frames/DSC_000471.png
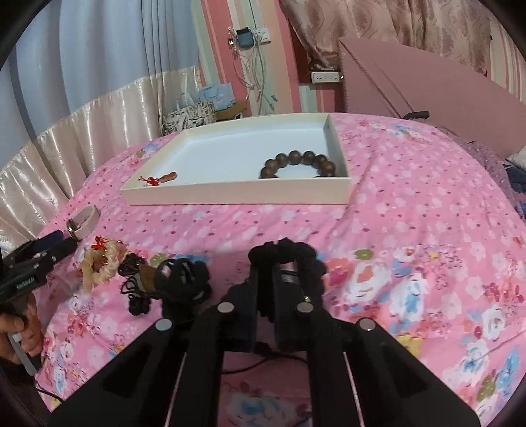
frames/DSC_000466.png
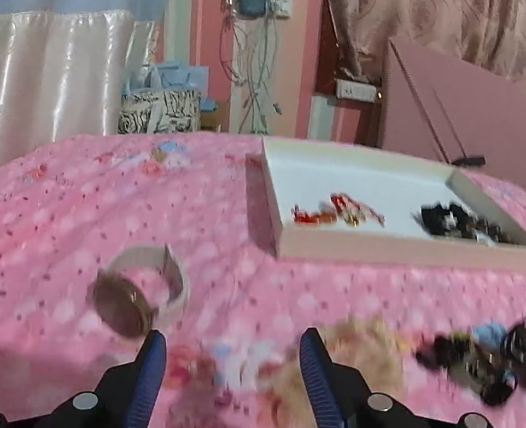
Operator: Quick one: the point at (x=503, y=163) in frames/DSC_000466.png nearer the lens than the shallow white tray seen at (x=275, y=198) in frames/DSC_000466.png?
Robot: no
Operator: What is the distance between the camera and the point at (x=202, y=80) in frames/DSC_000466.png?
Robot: about 1087 mm
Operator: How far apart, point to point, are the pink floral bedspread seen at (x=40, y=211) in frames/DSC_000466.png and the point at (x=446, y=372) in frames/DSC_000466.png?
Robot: about 354 mm
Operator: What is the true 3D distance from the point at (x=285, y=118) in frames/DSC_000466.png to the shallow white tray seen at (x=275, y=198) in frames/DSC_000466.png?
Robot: about 964 mm
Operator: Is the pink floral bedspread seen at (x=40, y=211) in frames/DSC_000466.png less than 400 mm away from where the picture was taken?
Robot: yes
